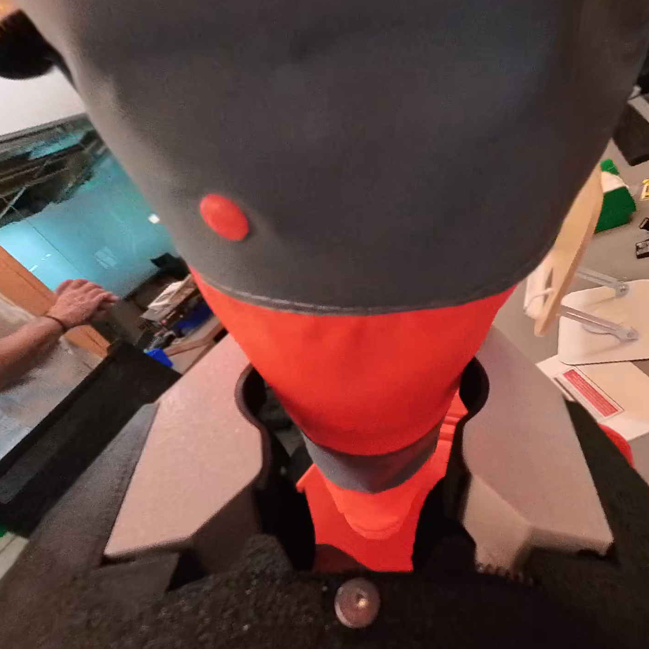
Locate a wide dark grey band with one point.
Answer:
(331, 94)

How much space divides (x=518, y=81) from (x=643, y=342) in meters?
0.726

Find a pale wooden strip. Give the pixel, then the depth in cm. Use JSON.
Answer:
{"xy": [565, 266], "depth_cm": 46.1}

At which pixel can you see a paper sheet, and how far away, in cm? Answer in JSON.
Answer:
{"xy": [613, 400], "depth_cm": 51.0}

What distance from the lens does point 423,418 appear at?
0.338ft

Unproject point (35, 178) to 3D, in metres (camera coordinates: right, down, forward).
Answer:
(-2.694, -1.364, 3.994)

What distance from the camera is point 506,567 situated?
2.42 inches

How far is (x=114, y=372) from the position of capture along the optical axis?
1.045 metres

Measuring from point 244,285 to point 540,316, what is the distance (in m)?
0.555

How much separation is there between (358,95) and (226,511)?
0.218 ft

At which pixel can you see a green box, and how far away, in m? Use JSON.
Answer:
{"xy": [613, 199], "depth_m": 0.837}

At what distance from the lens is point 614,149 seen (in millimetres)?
1171

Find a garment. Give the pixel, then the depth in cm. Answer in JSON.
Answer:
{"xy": [355, 357], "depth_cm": 7.7}

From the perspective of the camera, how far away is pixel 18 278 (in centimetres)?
223.5

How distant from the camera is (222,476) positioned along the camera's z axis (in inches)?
2.83

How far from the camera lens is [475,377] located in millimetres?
97

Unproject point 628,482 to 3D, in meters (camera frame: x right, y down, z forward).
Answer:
(0.058, 0.030, 0.062)

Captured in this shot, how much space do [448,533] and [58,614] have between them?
20.9cm

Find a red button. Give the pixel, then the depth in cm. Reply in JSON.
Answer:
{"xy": [223, 217], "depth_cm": 5.9}

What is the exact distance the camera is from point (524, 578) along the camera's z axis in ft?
0.187
